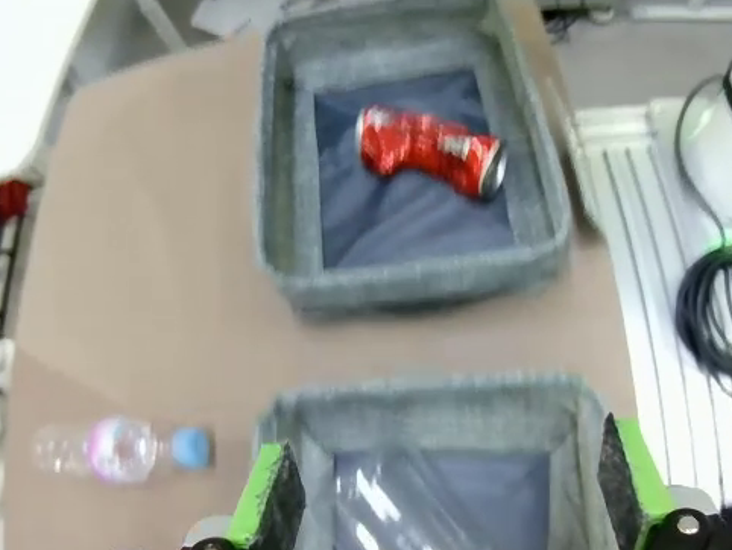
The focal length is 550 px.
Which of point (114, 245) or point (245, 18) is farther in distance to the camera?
point (245, 18)

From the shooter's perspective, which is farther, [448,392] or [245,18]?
[245,18]

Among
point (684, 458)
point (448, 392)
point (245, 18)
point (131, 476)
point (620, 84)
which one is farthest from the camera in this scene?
point (245, 18)

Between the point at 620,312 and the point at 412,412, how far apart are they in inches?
7.30

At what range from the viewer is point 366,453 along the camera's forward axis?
388 mm

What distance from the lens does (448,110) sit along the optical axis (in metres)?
0.49

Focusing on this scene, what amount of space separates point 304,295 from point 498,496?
0.20 m

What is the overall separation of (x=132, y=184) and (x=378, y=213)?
10.61 inches

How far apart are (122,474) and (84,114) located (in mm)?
444

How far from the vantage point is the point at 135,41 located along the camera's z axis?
6.351 feet

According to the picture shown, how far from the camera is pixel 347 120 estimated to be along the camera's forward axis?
1.679 ft

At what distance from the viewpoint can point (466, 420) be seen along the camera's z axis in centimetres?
36.0

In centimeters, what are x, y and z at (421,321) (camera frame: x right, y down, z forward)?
(4.4, 3.6, 42.9)

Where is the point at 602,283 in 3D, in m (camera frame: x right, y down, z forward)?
(0.188, 0.005, 0.412)

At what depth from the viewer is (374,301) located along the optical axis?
408 millimetres

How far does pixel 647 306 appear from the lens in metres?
0.53

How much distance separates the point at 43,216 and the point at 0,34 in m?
0.49

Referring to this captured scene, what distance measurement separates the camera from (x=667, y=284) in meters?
0.53

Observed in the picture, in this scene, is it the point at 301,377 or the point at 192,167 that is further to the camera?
the point at 192,167

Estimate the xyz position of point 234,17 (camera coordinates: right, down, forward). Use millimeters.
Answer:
(-454, -911, 1761)

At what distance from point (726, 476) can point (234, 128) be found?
620mm

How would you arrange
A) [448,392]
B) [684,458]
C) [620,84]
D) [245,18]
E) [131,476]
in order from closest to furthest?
[448,392], [131,476], [684,458], [620,84], [245,18]

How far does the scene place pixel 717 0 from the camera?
146.9cm
